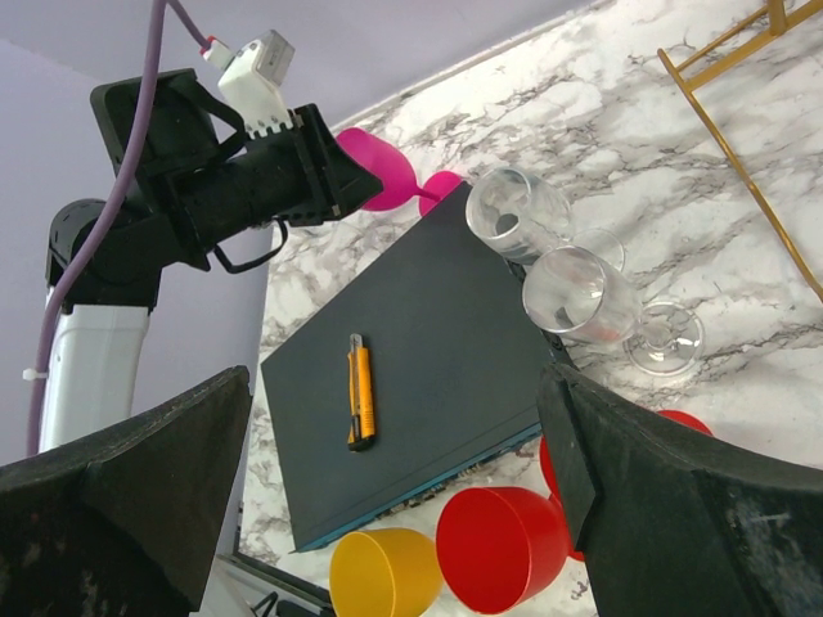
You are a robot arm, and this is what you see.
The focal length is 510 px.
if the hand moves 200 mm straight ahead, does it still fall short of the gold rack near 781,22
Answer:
Yes.
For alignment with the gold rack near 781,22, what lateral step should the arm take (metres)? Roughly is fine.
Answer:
0.29 m to the right.
